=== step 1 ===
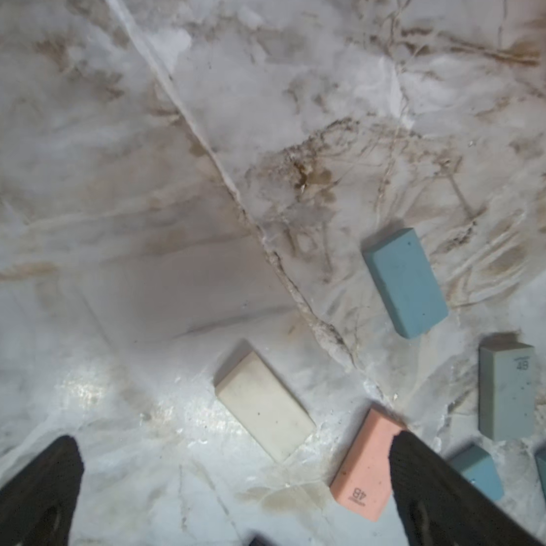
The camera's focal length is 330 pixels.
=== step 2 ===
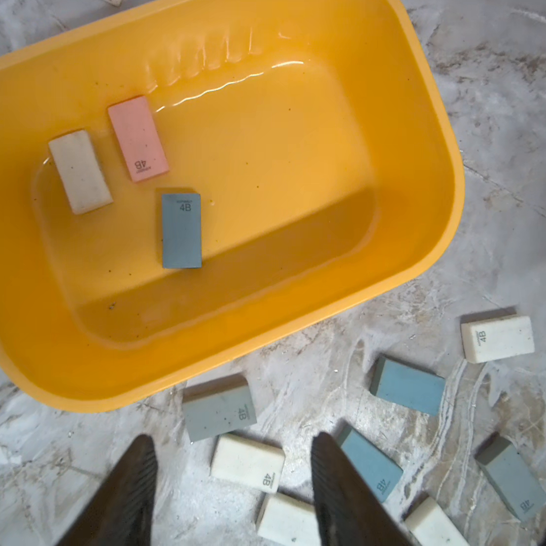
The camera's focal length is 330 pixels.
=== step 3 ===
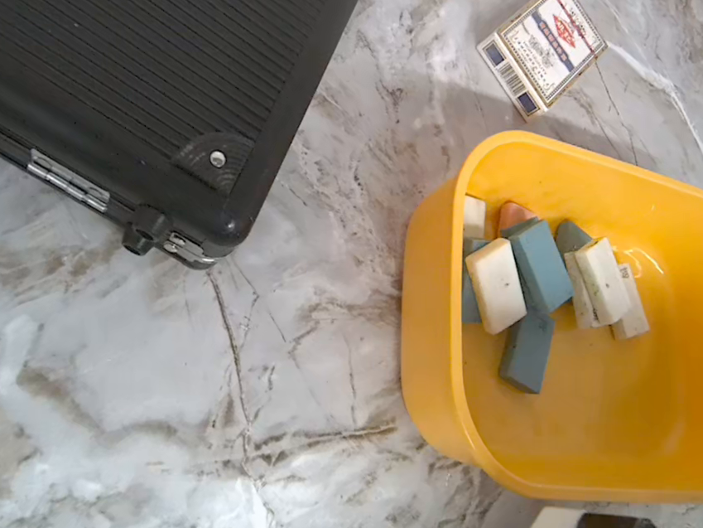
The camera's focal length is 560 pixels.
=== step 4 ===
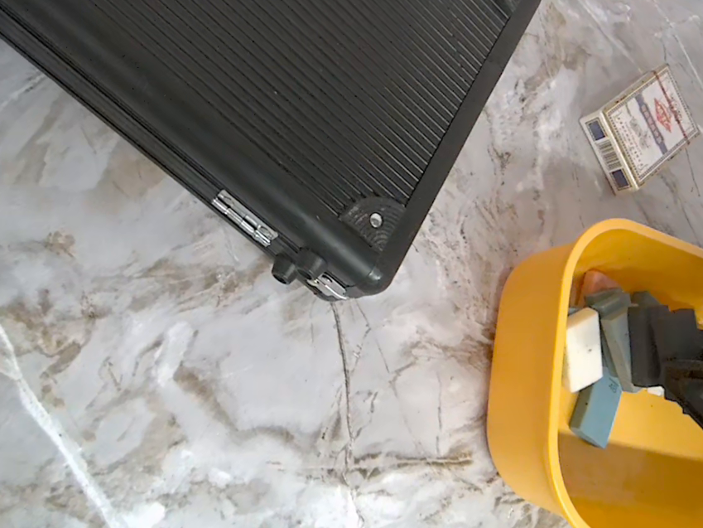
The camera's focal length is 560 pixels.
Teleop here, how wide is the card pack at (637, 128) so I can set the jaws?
6 cm, roughly.
